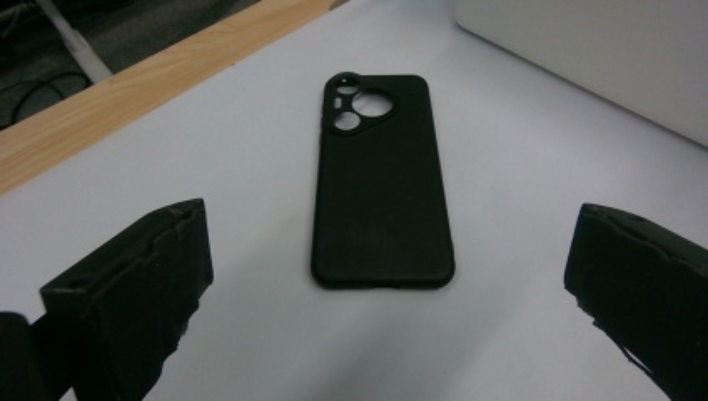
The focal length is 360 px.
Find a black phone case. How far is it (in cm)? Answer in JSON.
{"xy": [381, 239], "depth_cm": 19.9}
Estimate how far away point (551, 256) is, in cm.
20.0
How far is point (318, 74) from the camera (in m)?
0.288
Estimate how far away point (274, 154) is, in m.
0.245
